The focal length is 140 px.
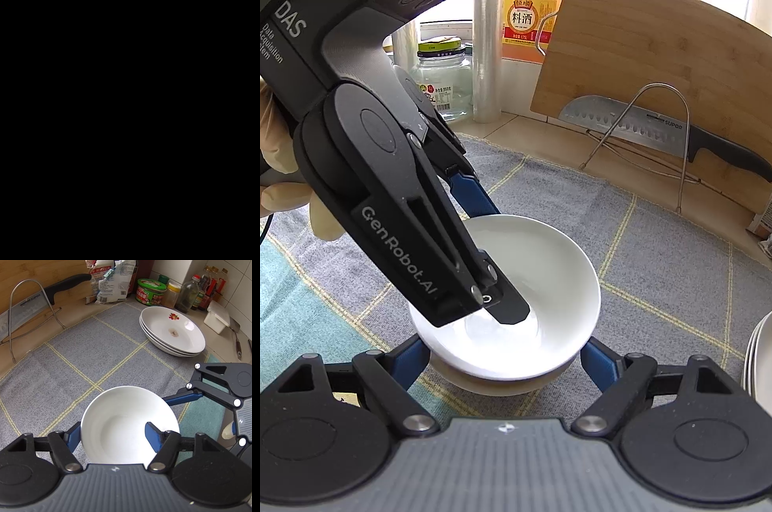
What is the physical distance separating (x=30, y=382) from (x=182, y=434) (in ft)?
0.96

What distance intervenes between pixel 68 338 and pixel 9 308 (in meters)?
0.15

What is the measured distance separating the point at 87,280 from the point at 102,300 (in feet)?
0.37

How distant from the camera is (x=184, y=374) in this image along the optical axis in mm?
311

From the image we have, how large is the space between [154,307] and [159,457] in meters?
0.39

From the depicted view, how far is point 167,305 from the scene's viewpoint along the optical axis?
1.540ft

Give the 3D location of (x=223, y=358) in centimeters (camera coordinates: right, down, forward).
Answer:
(33.4, -9.6, 40.4)

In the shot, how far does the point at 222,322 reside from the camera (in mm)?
436

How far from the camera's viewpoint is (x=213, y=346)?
42.2 centimetres

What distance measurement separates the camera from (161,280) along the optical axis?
0.42 metres

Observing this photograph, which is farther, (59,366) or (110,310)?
(110,310)

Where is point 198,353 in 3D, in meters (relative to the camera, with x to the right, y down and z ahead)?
(0.169, -0.076, 0.299)

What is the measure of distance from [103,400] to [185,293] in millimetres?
513

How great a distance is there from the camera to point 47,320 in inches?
12.26

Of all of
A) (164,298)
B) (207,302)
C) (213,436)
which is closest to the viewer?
(213,436)

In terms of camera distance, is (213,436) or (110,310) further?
(110,310)

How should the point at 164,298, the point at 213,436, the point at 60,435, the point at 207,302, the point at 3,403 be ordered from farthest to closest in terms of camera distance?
the point at 207,302 → the point at 164,298 → the point at 213,436 → the point at 3,403 → the point at 60,435

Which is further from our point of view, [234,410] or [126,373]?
[126,373]

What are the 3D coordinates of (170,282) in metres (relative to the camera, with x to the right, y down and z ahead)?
(0.185, -0.407, 0.444)

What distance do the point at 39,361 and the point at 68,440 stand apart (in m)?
0.21

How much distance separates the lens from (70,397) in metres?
0.23

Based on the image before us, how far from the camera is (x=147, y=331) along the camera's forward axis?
0.973 ft

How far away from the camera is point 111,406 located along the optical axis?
0.536 ft
